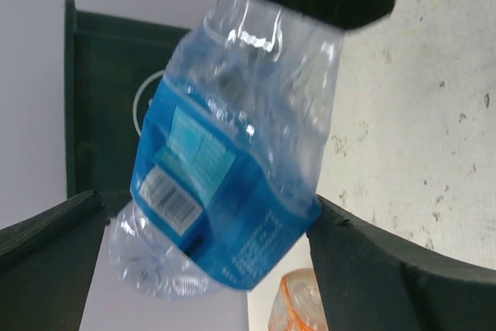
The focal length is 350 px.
Operator: how far r the fingers from the bottle at (222, 210)
Use m. Roughly is fine. Leave out the unit.
Robot: 0.01
